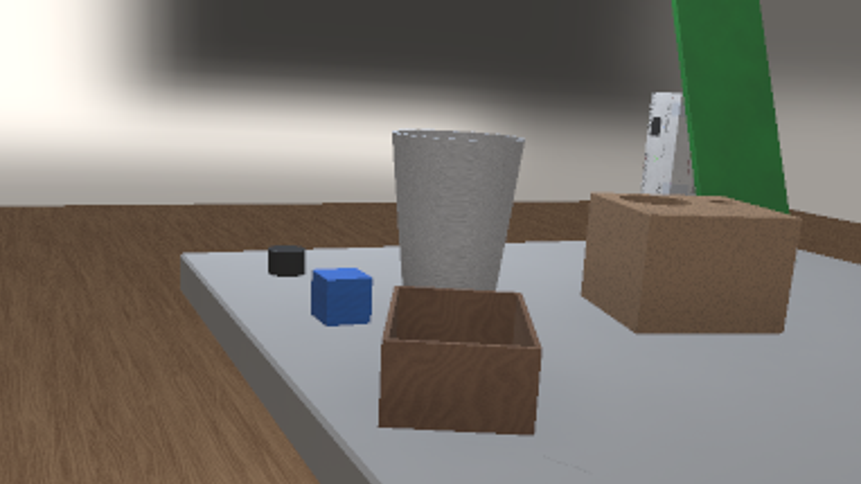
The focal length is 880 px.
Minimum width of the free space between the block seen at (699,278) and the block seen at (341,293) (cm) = 14.9cm
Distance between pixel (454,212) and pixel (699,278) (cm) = 14.5cm
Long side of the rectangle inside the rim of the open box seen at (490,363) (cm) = 8.7cm
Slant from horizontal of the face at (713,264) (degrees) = 90 deg
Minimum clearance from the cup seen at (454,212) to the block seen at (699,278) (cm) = 6.2cm
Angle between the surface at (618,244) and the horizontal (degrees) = 90 deg
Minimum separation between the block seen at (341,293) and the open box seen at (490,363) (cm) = 5.7cm
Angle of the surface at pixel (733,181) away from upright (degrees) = 24 deg
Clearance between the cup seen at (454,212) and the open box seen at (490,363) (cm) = 7.2cm
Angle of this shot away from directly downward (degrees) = 79 deg
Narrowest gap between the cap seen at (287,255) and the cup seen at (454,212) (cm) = 8.6cm
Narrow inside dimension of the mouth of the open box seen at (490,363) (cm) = 5.7cm
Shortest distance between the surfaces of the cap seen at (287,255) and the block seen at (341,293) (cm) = 9.2cm
